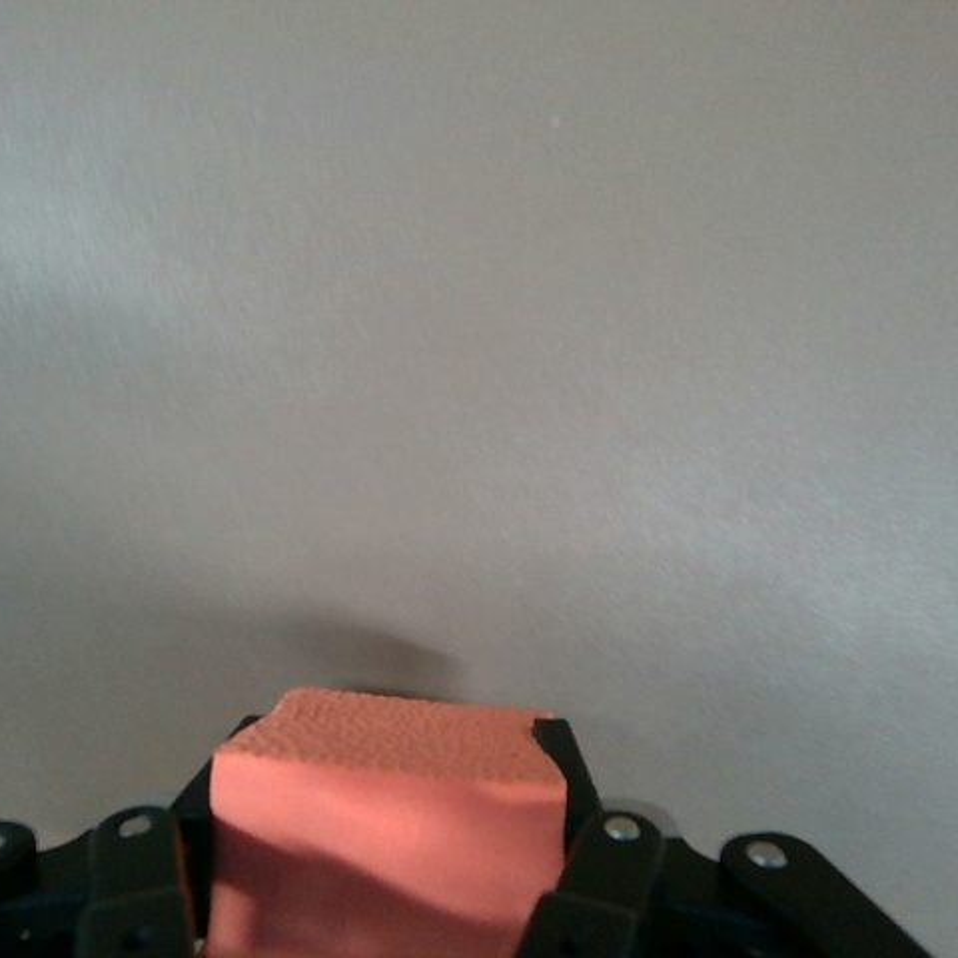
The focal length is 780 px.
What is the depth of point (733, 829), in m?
0.216
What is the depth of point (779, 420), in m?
0.210
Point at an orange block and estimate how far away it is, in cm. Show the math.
Location: (392, 827)
Endpoints: (217, 822), (562, 830)
Size in pixels = √((562 - 217)² + (830 - 822)²) = 345 px
Real size ≈ 5.4 cm
Depth = focal length · real size / size in pixels = 780 · 5.4 / 345 = 12.2 cm
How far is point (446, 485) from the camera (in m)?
0.202
